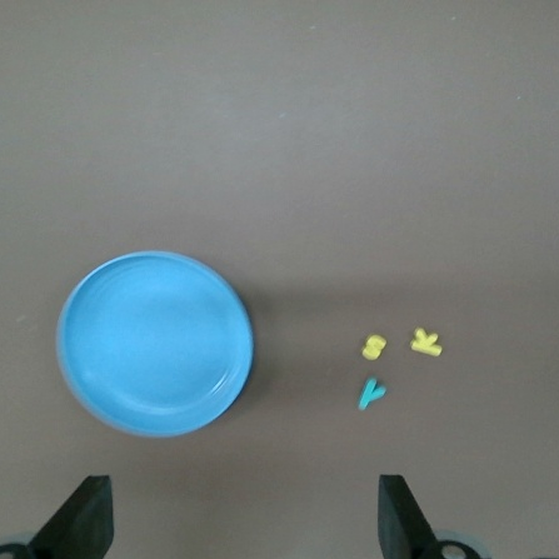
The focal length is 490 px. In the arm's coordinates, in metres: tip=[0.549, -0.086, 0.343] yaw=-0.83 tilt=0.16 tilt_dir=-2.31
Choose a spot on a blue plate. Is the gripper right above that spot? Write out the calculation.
Blue plate: at (155, 344)
Going straight down, the gripper lands at: (261, 280)
Gap right in the image ≈ -0.114 m
Gap up in the image ≈ -0.065 m
Image right, in the arm's axes = (cos(yaw), sin(yaw)) = (cos(-0.83), sin(-0.83)) = (0.675, -0.738)
Image up, in the arm's axes = (-sin(yaw), cos(yaw)) = (0.738, 0.675)
Move = gap right × image right + gap up × image up = -0.114 × (0.675, -0.738) + (-0.065) × (0.738, 0.675) = (-0.125, 0.040) m
Target = tip + move = (0.549, -0.086) + (-0.125, 0.040) = (0.424, -0.046) m
Distance to move = √((-0.125)² + 0.040²) = 0.131 m
Lined up (within 0.02 m)? 0.131 ≥ 0.02, so no
